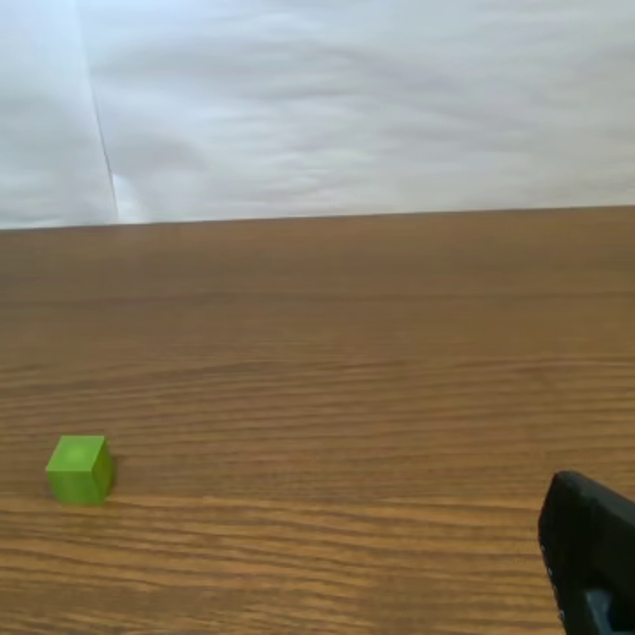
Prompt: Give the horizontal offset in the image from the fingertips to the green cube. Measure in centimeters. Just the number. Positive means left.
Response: +10.6

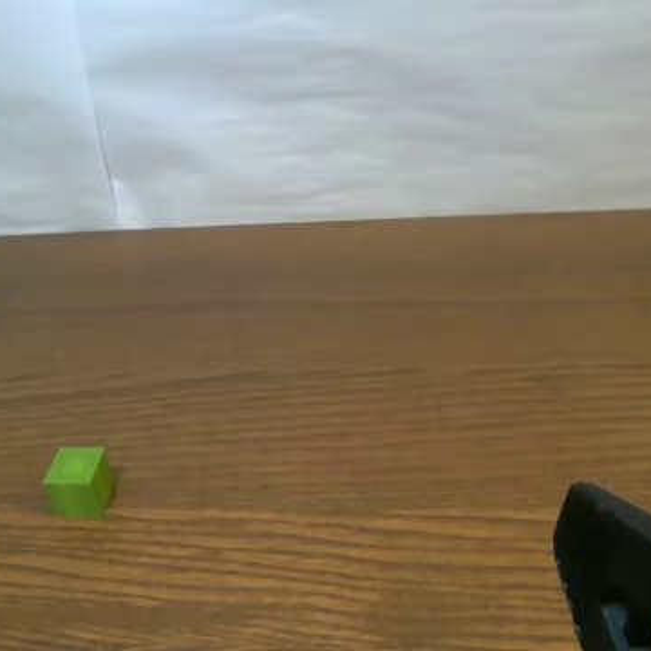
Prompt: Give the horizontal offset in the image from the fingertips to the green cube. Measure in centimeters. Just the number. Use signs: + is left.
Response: +10.8

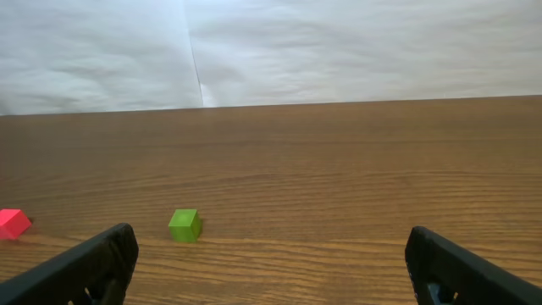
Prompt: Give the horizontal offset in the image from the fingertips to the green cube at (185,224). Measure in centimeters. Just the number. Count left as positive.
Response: +10.6

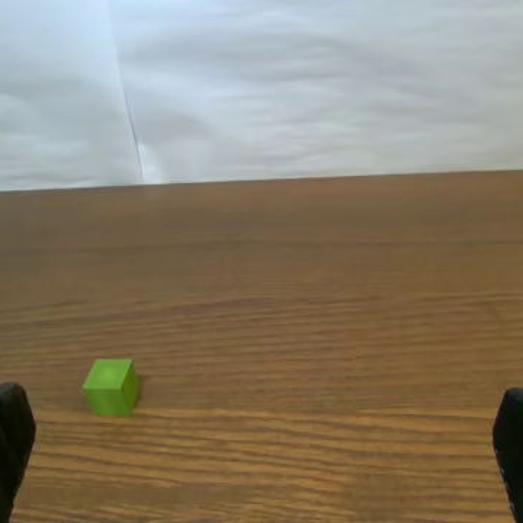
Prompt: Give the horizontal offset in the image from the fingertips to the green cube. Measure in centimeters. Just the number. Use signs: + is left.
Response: +10.8

